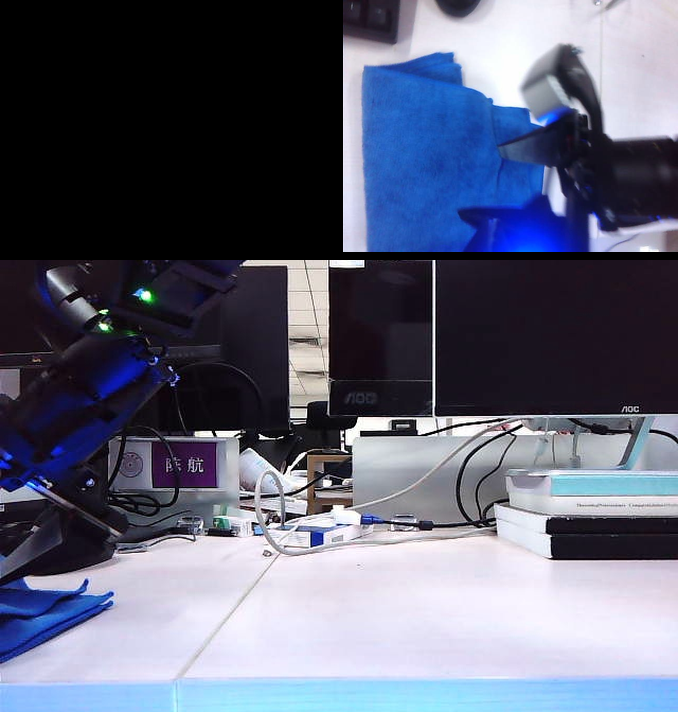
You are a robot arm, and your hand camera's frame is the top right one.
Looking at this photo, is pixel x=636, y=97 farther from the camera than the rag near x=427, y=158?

yes

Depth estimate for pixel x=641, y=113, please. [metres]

0.402 m

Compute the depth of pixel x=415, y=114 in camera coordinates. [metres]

0.216 m

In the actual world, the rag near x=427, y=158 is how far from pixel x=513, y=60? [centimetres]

16.1 cm

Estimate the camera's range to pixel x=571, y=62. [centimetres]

14.1 cm

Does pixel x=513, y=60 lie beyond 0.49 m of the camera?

no

